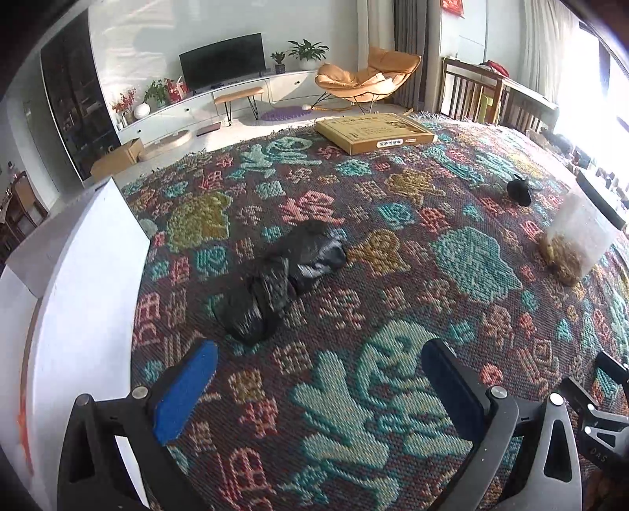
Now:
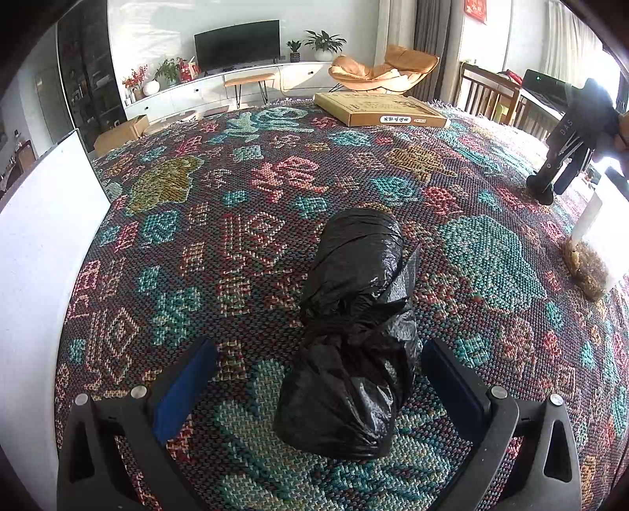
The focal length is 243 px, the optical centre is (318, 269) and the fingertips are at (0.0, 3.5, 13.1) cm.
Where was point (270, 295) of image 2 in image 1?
[318, 308]
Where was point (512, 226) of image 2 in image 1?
[492, 232]
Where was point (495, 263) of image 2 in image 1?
[477, 267]
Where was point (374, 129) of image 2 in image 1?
[372, 156]
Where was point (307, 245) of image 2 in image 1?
[338, 268]
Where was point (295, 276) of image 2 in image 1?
[334, 292]
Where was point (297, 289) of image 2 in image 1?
[336, 301]
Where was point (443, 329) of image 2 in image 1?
[439, 319]
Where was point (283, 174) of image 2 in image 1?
[306, 209]
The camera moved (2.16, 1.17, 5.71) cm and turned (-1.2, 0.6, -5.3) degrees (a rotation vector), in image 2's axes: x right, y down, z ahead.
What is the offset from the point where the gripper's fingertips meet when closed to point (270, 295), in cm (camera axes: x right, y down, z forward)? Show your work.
Same point in image 1: (318, 308)
Lens distortion: small
Without the rotation = (318, 308) rotated by (1.2, -0.6, 5.3) degrees = (312, 303)
Disparity in x = 312 - 270 = 42 px
Pixels from centre = 312 - 318 = -6 px
Depth = (focal length * move right - pixels from centre * move ahead) / disparity = (243 * 2.16 - (-6) * 5.71) / 42 = (524.88 - (-34.26)) / 42 = 559.14 / 42 = 13.3 cm
Right of the camera = (x - centre x) * depth / focal length = (270 - 318) * 13.3 / 243 = -2.6 cm
Down from the camera = (y - centre y) * depth / focal length = (295 - 269) * 13.3 / 243 = 1.4 cm
Offset = (right, down, depth) - fingertips = (-2.6, 1.4, 13.3) - (0.0, 3.5, 13.1) = (-2.6, -2.1, 0.2) cm
Between the fingers? no
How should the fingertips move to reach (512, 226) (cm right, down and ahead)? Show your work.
Same point in image 1: (492, 232)
Lens distortion: too large to triangulate
Depth by eye ~ 17.0 cm
Right of the camera ~ 18.1 cm
Down from the camera ~ -4.1 cm
Offset = (right, down, depth) - fingertips = (18.1, -4.1, 17.0) - (0.0, 3.5, 13.1) = (18.1, -7.6, 3.9) cm
Between the fingers? no
